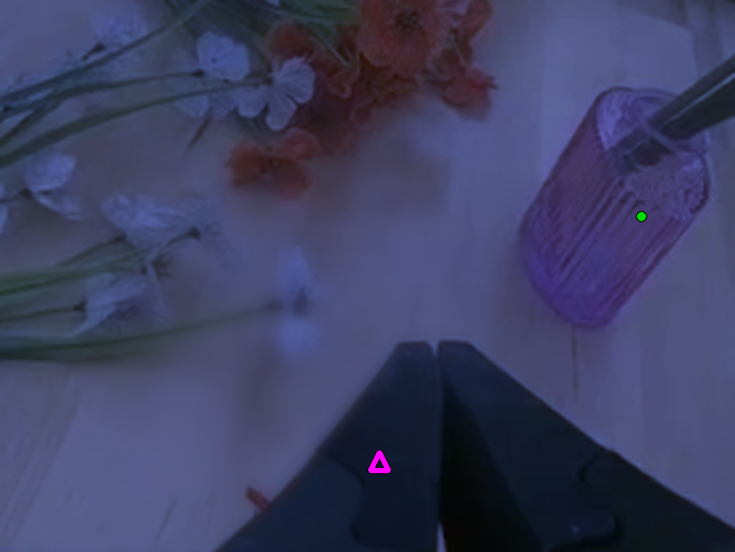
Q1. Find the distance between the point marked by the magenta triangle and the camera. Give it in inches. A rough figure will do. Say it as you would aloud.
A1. three inches

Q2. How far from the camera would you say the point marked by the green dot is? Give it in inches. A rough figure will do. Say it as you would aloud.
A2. eleven inches

